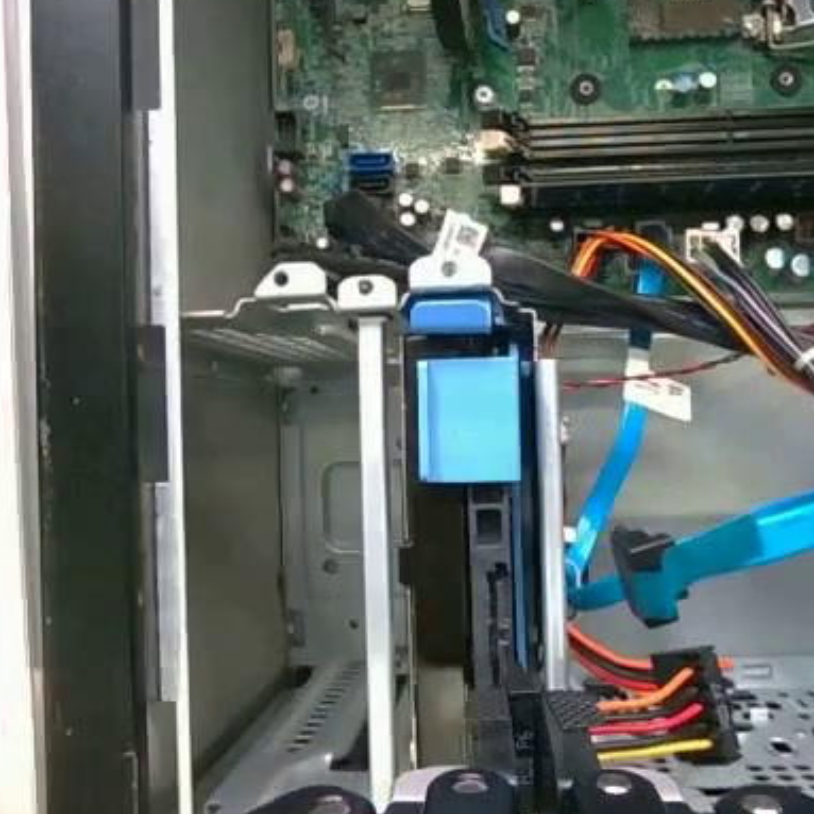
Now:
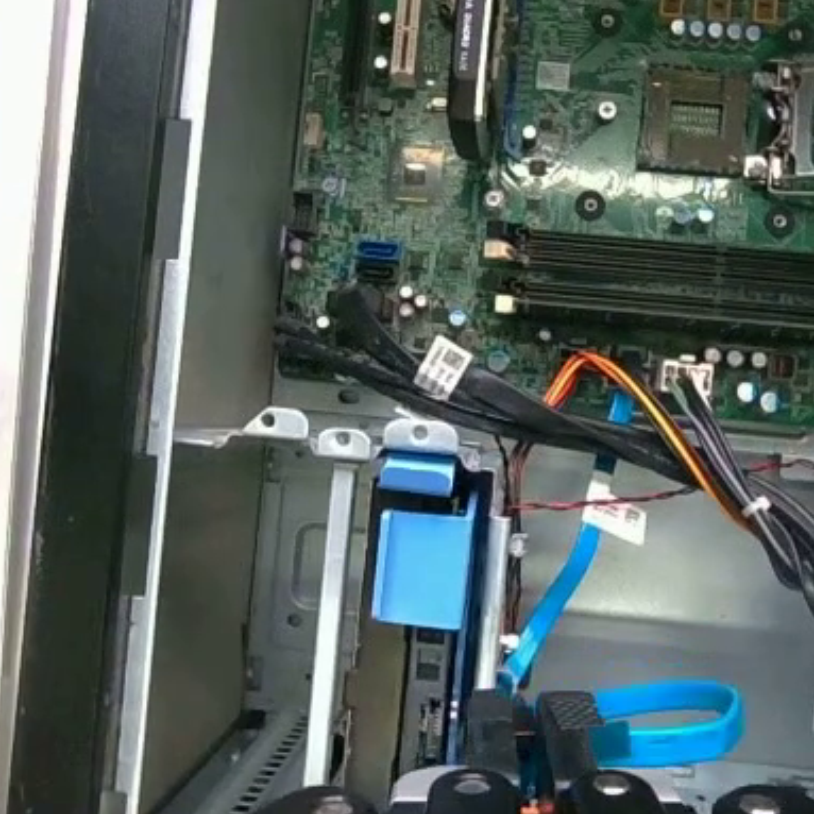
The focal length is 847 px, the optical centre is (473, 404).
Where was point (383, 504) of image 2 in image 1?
[418, 355]
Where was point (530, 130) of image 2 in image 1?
[513, 15]
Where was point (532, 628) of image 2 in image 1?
[587, 516]
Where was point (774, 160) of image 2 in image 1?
[772, 15]
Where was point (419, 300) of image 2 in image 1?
[420, 206]
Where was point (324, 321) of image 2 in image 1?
[323, 242]
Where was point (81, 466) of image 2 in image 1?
[81, 341]
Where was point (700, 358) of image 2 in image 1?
[723, 226]
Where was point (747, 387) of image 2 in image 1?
[776, 253]
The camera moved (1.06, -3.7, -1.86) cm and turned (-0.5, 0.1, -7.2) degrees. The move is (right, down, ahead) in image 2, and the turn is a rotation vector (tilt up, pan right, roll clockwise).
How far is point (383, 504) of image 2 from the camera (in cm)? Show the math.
Same point in image 1: (418, 355)
Lens distortion: small
Corrected for the turn = (418, 355) rotated by (0.5, -0.1, 7.2) degrees = (424, 341)
Parallax in y = 341 - 504 = -163 px
Pixels from centre = 341 - 404 = -63 px
Depth = (focal length * move down - pixels from centre * move ahead) / parallax = (847 * (-3.7) - (-63) * (-1.86)) / (-163) = (-3133.9 - 117.18) / (-163) = -3251.08 / (-163) = 19.9 cm
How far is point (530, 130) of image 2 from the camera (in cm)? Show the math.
Same point in image 1: (513, 15)
Lens distortion: small
Corrected for the turn = (513, 15) rotated by (0.5, -0.1, 7.2) degrees = (561, 14)
Parallax in y = 14 - 130 = -116 px
Pixels from centre = 14 - 404 = -390 px
Depth = (focal length * move down - pixels from centre * move ahead) / parallax = (847 * (-3.7) - (-390) * (-1.86)) / (-116) = (-3133.9 - 725.4) / (-116) = -3859.3 / (-116) = 33.3 cm
